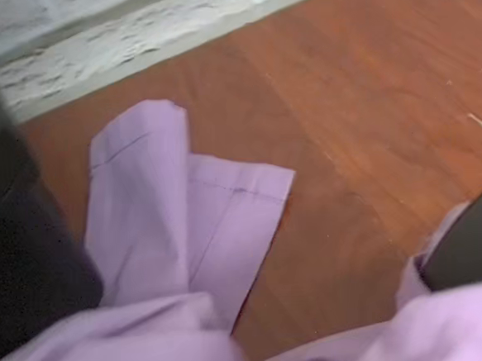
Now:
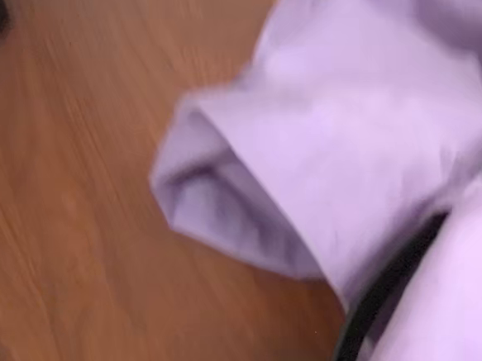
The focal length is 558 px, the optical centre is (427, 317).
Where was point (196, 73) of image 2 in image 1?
[309, 317]
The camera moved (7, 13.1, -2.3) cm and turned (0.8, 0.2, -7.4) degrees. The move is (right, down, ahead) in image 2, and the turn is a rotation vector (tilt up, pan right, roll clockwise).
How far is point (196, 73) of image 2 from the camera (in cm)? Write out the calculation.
Same point in image 1: (309, 317)
Lens distortion: small, but non-square pixels can throw off triangulation
Estimated depth ~ 32.8 cm
